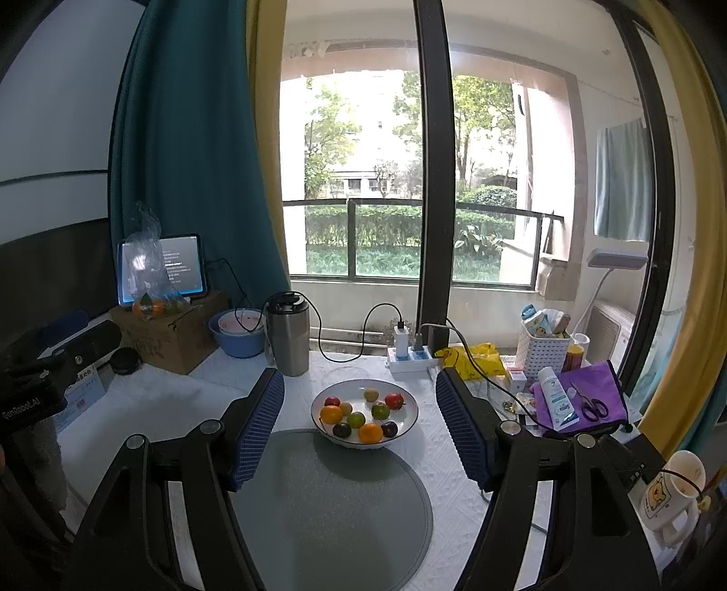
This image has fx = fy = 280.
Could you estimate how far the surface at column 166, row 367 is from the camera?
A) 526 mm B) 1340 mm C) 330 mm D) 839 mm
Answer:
A) 526 mm
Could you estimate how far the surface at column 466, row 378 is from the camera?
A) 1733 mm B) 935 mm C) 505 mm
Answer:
C) 505 mm
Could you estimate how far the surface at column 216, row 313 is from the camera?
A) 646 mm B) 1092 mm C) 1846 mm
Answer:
A) 646 mm
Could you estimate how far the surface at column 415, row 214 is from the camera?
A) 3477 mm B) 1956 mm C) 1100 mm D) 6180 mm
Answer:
B) 1956 mm
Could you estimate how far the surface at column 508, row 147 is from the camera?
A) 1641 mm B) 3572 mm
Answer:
A) 1641 mm
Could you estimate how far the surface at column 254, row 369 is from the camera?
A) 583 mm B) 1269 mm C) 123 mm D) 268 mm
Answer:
A) 583 mm
